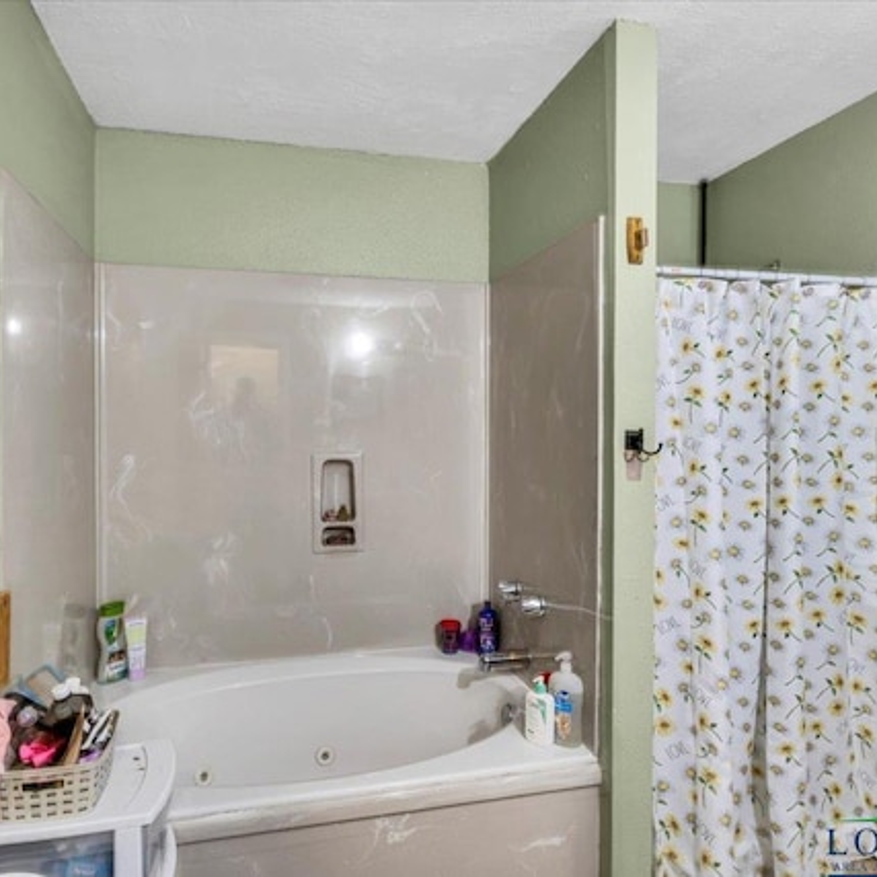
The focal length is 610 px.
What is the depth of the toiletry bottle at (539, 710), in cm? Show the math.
Edge pixels: (539, 675), (539, 744)
Physical size: about 18.1 cm
Size in pixels = 744 - 675 = 69 px
Depth = focal length * physical size / size in pixels = 610 * 18.1 / 69 = 160.0 cm
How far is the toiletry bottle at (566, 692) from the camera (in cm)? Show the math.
Edge pixels: (562, 651), (573, 746)
Physical size: about 25.0 cm
Size in pixels = sqrt((573 - 562)^2 + (746 - 651)^2) = 96 px
Depth = focal length * physical size / size in pixels = 610 * 25.0 / 96 = 158.9 cm
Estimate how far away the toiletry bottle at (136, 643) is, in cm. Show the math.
Edge pixels: (135, 614), (135, 680)
Physical size: about 21.6 cm
Size in pixels = 680 - 614 = 66 px
Depth = focal length * physical size / size in pixels = 610 * 21.6 / 66 = 199.6 cm
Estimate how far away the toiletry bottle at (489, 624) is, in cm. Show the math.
Edge pixels: (487, 599), (487, 655)
Physical size: about 19.8 cm
Size in pixels = 655 - 599 = 56 px
Depth = focal length * physical size / size in pixels = 610 * 19.8 / 56 = 215.7 cm
